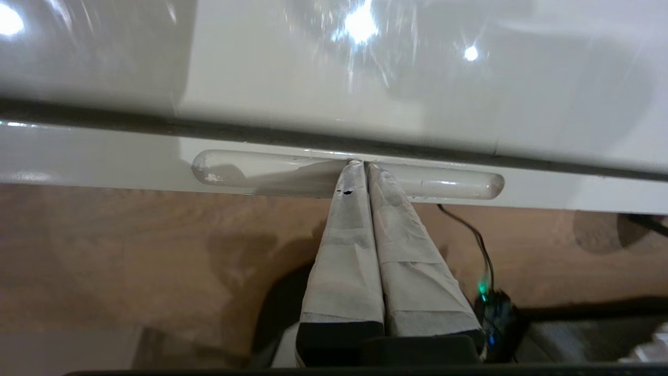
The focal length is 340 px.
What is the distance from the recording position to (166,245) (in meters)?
0.801

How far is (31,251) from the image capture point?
734 mm

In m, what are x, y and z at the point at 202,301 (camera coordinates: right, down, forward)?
(-0.360, 0.292, 0.919)

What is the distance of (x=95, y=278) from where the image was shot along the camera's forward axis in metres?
0.803

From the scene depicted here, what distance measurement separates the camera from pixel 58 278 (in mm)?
780

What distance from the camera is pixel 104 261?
78.7 cm

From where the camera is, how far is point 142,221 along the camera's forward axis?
0.756m

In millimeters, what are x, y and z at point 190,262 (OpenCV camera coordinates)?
(-361, 171, 843)

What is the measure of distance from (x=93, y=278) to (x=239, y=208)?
0.389 m

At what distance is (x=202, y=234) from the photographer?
2.657 ft

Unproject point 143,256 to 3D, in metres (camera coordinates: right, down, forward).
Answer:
(-0.455, 0.148, 0.803)

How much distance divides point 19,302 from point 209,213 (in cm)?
47.3

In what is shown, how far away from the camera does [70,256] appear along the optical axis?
29.95 inches

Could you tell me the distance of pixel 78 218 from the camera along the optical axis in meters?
0.719
